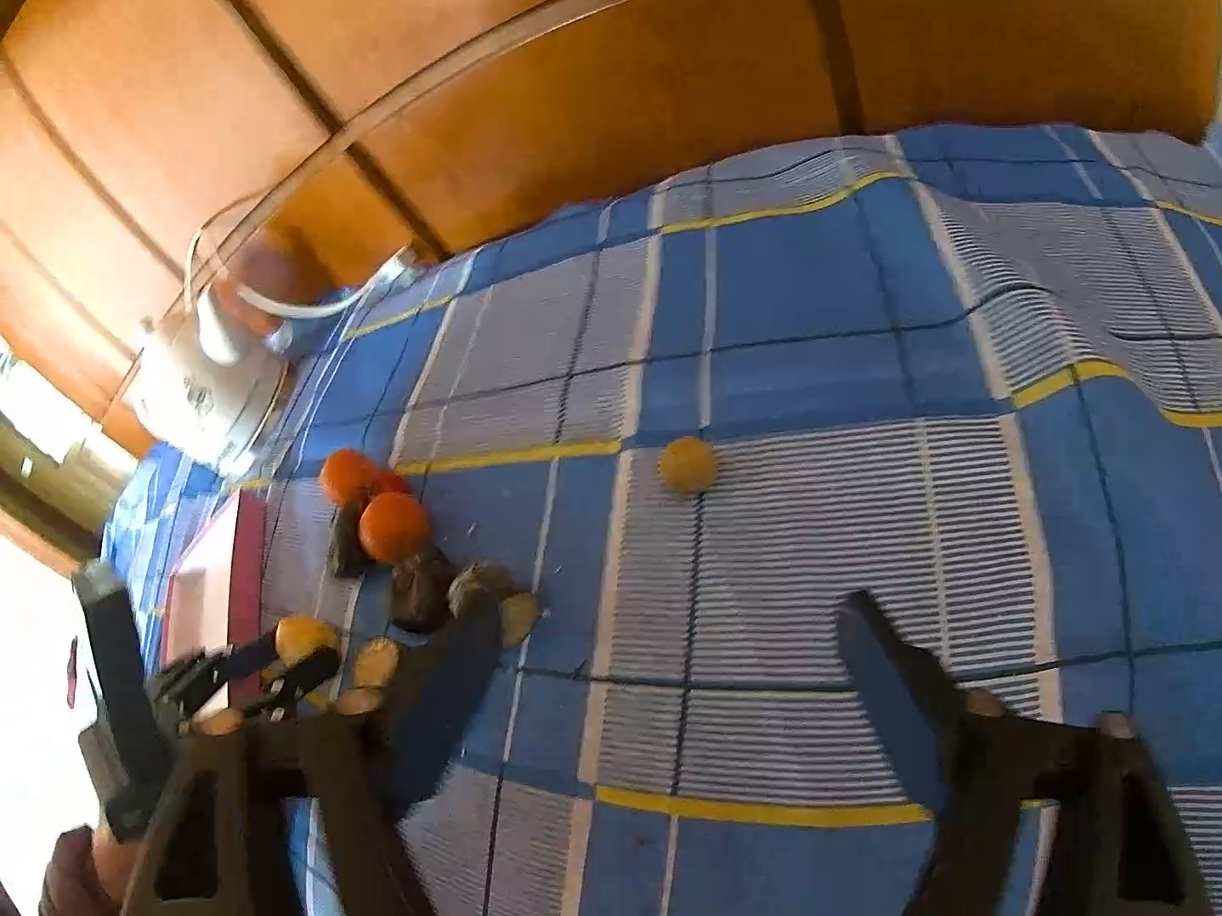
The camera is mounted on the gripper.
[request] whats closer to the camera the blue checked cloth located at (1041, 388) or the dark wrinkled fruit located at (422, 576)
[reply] It's the blue checked cloth.
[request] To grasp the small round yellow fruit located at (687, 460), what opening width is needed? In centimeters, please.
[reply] About 2.4 centimeters across.
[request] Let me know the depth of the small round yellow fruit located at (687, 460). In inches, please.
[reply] I'd say 8.3 inches.
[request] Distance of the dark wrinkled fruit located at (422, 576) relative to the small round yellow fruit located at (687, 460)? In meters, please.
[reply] Best guess: 0.136 meters.
